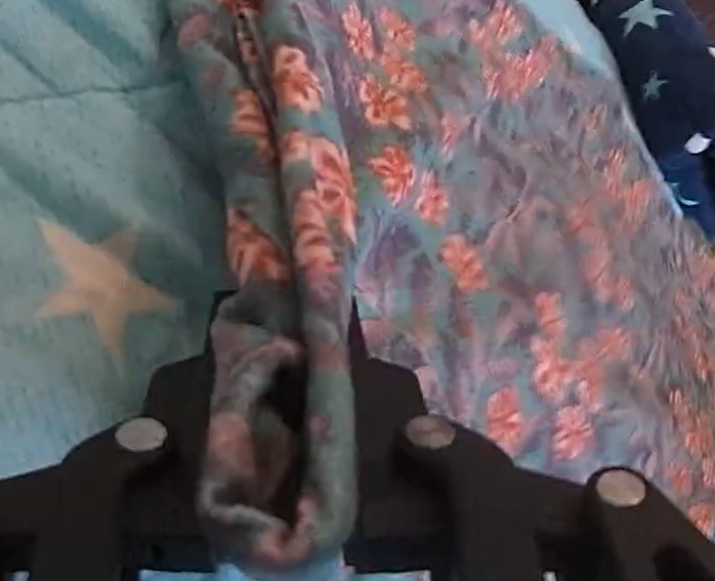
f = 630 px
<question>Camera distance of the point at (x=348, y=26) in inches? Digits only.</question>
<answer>7.0</answer>
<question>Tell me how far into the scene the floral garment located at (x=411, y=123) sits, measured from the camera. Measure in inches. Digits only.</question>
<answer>7.3</answer>
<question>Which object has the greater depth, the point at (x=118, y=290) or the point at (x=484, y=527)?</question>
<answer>point at (x=118, y=290)</answer>
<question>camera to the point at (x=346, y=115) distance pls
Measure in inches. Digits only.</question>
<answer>6.3</answer>
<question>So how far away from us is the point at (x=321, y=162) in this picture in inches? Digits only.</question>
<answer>4.7</answer>
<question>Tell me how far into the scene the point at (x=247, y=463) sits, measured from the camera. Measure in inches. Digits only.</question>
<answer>3.3</answer>
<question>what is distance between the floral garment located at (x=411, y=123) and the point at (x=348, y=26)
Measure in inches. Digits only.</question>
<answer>1.4</answer>
